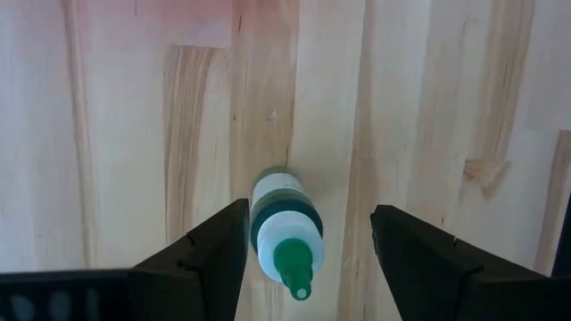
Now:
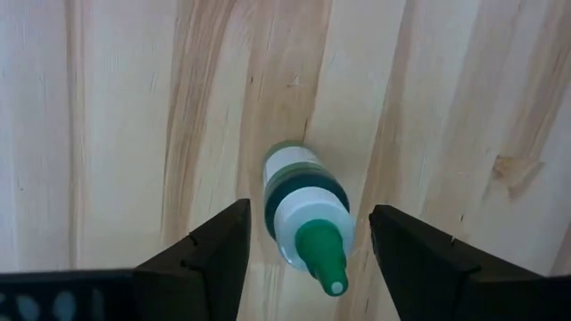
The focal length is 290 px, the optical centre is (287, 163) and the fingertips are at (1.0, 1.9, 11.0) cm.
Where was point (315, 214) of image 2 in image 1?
[290, 233]
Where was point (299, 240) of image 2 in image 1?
[276, 254]
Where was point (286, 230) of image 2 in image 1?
[267, 246]
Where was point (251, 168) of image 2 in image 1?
[243, 194]
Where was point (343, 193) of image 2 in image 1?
[316, 212]
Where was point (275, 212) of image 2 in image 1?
[258, 231]
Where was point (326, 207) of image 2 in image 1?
[300, 228]
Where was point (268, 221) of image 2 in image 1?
[253, 238]
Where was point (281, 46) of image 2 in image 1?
[257, 87]
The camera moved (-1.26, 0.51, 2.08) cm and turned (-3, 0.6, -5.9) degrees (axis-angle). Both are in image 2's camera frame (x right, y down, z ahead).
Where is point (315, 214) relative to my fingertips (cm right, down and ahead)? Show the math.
In image 1: (290, 233)
Lens distortion: small
Without the rotation = (290, 233) rotated by (3, -0.6, 5.9) degrees = (281, 217)
Parallax in x = 281 - 315 = -34 px
Pixels from centre = 281 - 287 = -6 px
Depth = (focal length · move right - pixels from centre · move ahead) / parallax = (290 · (-1.26) - (-6) · 2.08) / (-34) = (-365.4 - (-12.48)) / (-34) = -352.92 / (-34) = 10.4 cm
Right of the camera = (x - centre x) · depth / focal length = (315 - 287) · 10.4 / 290 = 1.0 cm
Down from the camera = (y - centre y) · depth / focal length = (214 - 163) · 10.4 / 290 = 1.8 cm
Offset = (right, down, depth) - fingertips = (1.0, 1.8, 10.4) - (1.0, 1.9, 11.0) = (0.0, -0.1, -0.6) cm
Would closing now pinch that exact spot? yes
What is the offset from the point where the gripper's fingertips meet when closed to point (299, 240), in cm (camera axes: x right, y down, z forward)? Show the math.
In image 1: (276, 254)
Lens distortion: small
Without the rotation = (276, 254) rotated by (3, -0.6, 5.9) degrees = (265, 236)
Parallax in x = 265 - 299 = -34 px
Pixels from centre = 265 - 287 = -22 px
Depth = (focal length · move right - pixels from centre · move ahead) / parallax = (290 · (-1.26) - (-22) · 2.08) / (-34) = (-365.4 - (-45.76)) / (-34) = -319.64 / (-34) = 9.4 cm
Right of the camera = (x - centre x) · depth / focal length = (299 - 287) · 9.4 / 290 = 0.4 cm
Down from the camera = (y - centre y) · depth / focal length = (240 - 163) · 9.4 / 290 = 2.5 cm
Offset = (right, down, depth) - fingertips = (0.4, 2.5, 9.4) - (1.0, 1.9, 11.0) = (-0.6, 0.6, -1.6) cm
Would closing now pinch that exact spot? yes
